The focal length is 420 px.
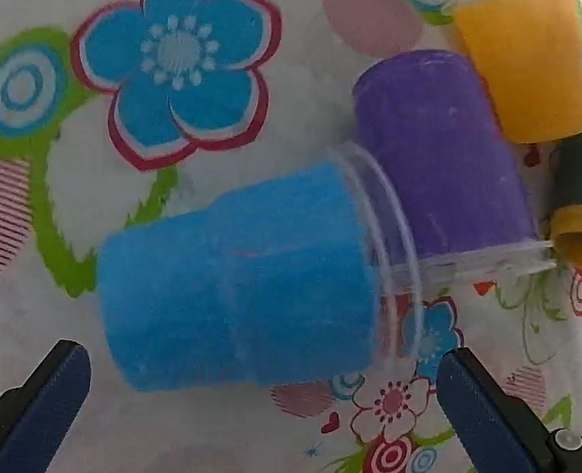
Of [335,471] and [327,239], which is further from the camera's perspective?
[335,471]

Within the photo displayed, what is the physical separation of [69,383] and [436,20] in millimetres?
225

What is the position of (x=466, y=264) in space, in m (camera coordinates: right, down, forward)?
(0.049, 0.008, 0.110)

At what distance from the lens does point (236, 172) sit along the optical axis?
0.16 meters

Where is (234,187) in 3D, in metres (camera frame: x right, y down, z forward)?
(-0.022, -0.019, 0.160)

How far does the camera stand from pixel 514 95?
0.17m

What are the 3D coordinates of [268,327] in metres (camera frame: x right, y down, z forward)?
(-0.005, 0.022, 0.100)

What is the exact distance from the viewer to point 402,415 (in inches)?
7.15

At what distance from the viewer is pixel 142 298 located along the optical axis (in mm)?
102

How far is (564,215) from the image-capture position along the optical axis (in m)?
0.18

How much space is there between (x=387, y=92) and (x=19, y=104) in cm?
14.1

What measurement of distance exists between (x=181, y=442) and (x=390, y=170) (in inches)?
5.21

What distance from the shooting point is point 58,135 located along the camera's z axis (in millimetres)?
140

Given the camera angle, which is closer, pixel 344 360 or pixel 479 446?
pixel 479 446

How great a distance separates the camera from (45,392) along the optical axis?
0.267 ft

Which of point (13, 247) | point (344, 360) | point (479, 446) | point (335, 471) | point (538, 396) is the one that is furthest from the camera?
point (538, 396)

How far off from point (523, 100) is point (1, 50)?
0.23 m

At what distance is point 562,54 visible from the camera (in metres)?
0.14

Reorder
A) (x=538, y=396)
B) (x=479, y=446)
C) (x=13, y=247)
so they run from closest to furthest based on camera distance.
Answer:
(x=479, y=446) → (x=13, y=247) → (x=538, y=396)

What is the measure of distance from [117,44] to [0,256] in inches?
3.85

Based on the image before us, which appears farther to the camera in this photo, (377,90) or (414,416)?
(414,416)

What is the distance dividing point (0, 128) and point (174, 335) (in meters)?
0.11

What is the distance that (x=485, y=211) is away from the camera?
0.374 ft
